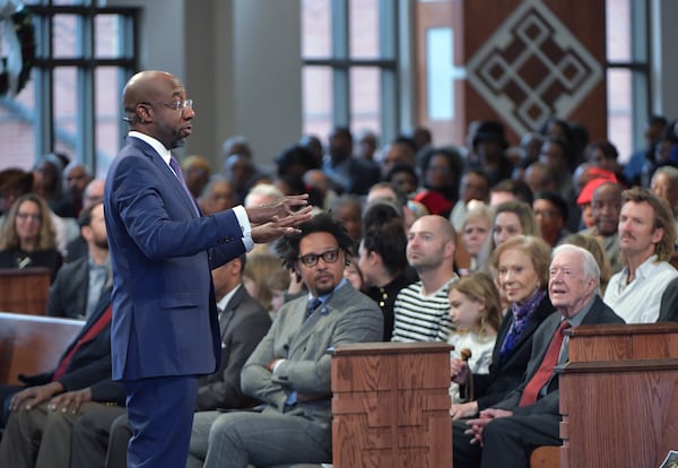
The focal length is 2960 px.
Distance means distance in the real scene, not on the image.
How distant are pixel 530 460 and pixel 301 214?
2.64 metres

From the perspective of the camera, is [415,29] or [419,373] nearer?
[419,373]

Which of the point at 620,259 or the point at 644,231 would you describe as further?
the point at 620,259

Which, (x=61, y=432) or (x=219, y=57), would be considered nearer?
(x=61, y=432)

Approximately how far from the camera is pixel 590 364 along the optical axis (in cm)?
935

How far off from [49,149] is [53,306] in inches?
497

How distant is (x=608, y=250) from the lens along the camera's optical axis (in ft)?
47.8

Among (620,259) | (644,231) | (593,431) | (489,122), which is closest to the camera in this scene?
(593,431)

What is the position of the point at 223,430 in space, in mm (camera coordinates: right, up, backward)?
(-413, -700, -10547)

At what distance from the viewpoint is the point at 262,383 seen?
35.8ft

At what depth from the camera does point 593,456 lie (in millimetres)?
9391

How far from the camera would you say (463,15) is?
30234 mm

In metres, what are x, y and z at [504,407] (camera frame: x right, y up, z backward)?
(0.61, -0.64, -10.87)

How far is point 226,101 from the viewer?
86.8ft

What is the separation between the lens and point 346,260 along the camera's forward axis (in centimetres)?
1103

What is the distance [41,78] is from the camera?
2819cm

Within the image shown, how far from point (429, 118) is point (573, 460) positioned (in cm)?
2242

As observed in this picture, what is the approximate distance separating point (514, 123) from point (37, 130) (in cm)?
518

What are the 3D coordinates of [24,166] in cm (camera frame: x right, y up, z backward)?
(-298, 64, -2800)

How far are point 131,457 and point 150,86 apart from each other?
0.98 metres

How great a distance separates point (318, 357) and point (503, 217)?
3.73 m

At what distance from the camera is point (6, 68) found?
1792cm

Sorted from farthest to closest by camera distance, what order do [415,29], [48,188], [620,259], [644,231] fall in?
1. [415,29]
2. [48,188]
3. [620,259]
4. [644,231]
